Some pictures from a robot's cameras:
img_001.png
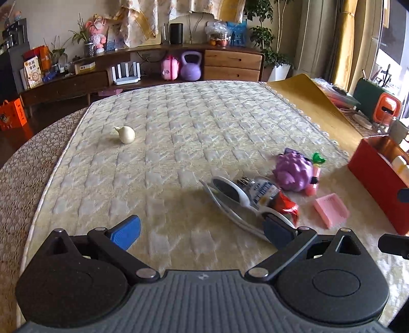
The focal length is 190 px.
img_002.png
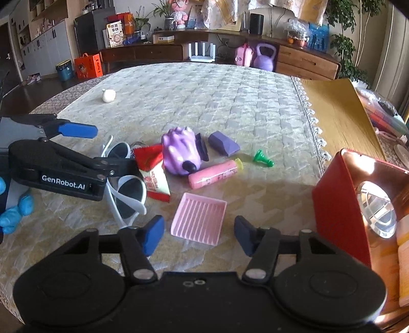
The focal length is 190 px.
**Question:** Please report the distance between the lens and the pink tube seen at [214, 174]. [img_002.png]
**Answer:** 0.20 m.

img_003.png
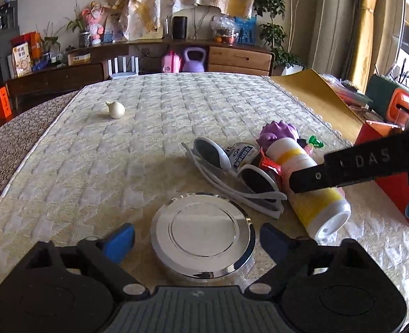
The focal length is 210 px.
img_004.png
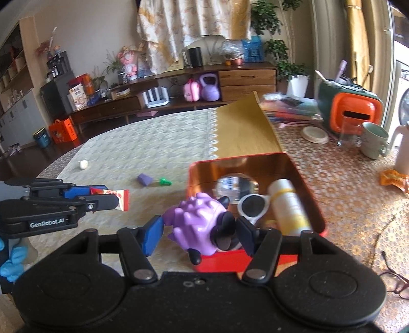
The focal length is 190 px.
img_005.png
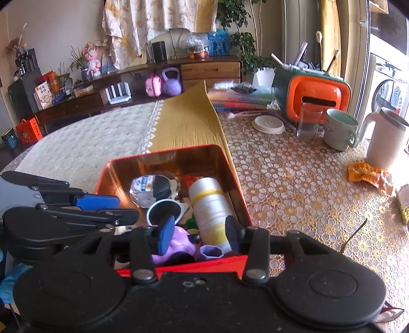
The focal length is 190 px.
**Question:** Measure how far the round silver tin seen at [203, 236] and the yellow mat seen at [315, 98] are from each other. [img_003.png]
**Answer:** About 0.56 m.

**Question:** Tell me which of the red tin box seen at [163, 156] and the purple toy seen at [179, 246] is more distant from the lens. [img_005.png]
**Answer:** The red tin box is further away.

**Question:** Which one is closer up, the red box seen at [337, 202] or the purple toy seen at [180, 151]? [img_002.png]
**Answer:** The red box is closest.

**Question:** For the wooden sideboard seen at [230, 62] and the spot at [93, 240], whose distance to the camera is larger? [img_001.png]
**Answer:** Farther: the wooden sideboard seen at [230, 62]

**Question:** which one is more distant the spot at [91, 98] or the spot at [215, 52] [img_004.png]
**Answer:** I'd go with the spot at [91, 98].

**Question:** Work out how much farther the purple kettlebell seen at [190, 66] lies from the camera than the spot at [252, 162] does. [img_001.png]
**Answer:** Roughly 1.17 m.

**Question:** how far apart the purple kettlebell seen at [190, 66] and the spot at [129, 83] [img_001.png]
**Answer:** It's about 0.57 m.

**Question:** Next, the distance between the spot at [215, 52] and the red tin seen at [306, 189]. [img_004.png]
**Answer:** The distance is about 1.90 m.

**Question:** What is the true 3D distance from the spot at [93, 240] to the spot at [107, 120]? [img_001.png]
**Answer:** The distance is about 0.34 m.

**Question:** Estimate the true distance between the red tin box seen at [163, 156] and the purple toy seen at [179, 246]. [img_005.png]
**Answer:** My estimate is 0.16 m.

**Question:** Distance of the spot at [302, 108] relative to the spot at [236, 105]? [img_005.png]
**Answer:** That's roughly 0.19 m.

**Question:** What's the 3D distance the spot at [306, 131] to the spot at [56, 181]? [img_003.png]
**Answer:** Roughly 0.38 m.

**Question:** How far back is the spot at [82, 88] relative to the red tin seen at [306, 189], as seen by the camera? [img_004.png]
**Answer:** I'd say 1.71 m.

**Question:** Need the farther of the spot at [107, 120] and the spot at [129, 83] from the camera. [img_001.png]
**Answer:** That's the spot at [129, 83].

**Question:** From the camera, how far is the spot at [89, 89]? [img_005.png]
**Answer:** It's roughly 1.62 m from the lens.

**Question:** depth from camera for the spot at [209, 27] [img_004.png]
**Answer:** Roughly 1.38 m.

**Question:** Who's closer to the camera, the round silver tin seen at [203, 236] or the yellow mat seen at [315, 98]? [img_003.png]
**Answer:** Going with the round silver tin.

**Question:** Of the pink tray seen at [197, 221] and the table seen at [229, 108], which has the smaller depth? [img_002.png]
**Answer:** That would be the pink tray.

